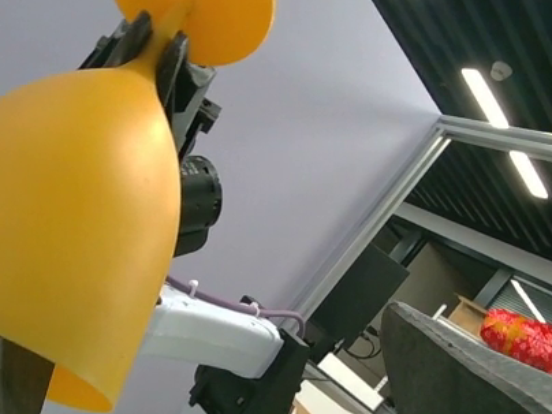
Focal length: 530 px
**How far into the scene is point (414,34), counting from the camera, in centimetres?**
266.4

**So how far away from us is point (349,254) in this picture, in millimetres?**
968

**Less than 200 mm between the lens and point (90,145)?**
yes

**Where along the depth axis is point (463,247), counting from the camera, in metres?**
4.020

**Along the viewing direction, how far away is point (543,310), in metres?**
3.594

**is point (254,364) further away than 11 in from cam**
yes

